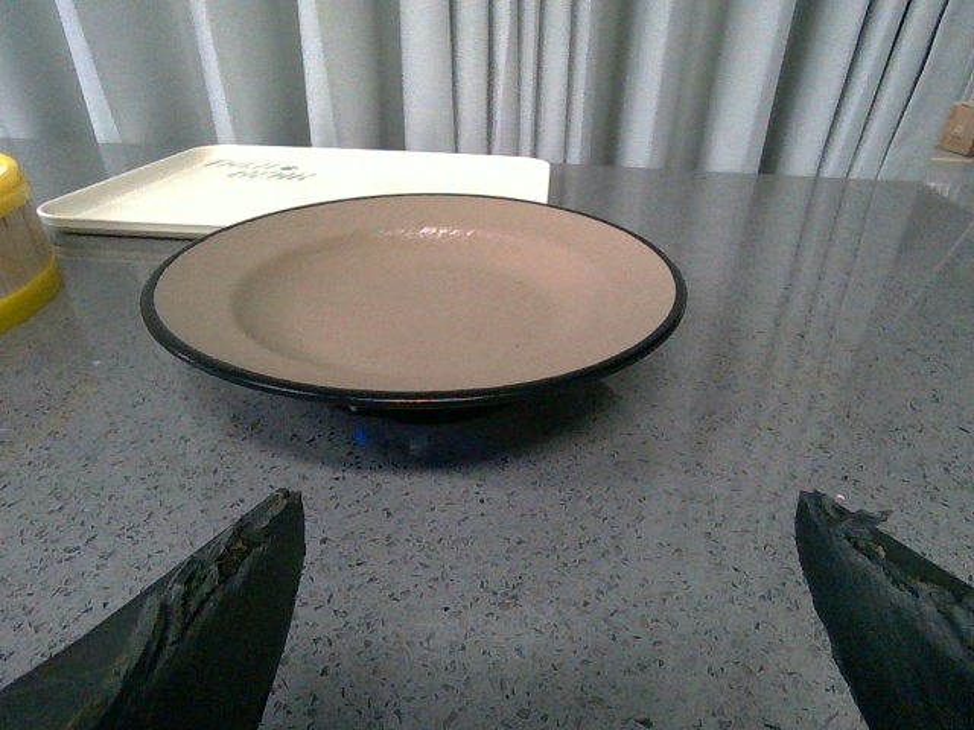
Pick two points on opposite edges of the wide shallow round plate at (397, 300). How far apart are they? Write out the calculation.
Physical size ~ 20.6 cm
Opposite edges: (142, 301), (684, 301)
Apparent size = 684 - 142 = 542 px
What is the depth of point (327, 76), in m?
0.65
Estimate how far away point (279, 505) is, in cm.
9.0
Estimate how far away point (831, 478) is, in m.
0.22
